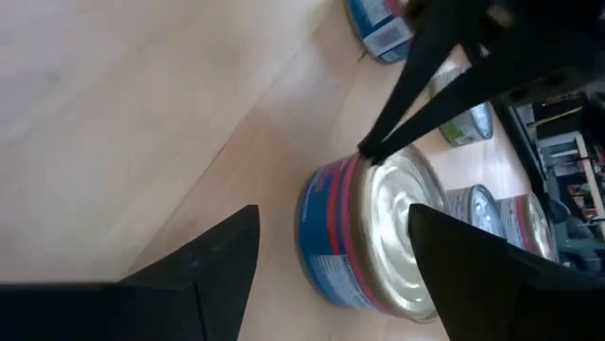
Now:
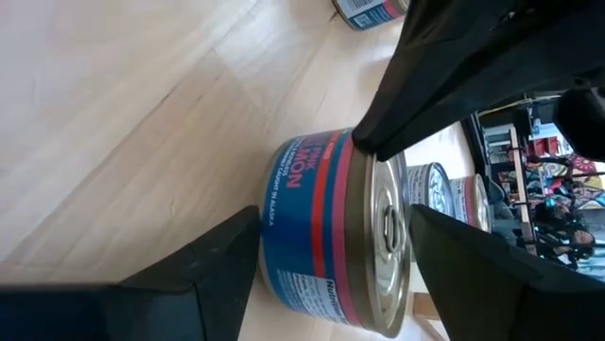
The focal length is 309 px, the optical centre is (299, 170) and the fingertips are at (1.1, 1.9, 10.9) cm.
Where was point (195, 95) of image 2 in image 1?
[245, 144]
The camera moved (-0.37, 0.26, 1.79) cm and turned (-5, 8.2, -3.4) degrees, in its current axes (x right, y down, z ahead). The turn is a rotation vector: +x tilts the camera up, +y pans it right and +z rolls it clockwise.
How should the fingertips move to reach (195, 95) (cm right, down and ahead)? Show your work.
In image 1: (245, 144)
Lens distortion: small, but there's too little parallax to triangulate reliably
Depth ≈ 12.0 cm
Right of the camera = (x - centre x) · depth / focal length = (195 - 299) · 12.0 / 309 = -4.0 cm
Down from the camera = (y - centre y) · depth / focal length = (95 - 170) · 12.0 / 309 = -2.9 cm
From the fingertips = (right, down, depth) - fingertips = (-4.0, -2.9, 12.0) - (1.1, 1.9, 10.9) = (-5.1, -4.8, 1.1) cm
Between the fingers? no
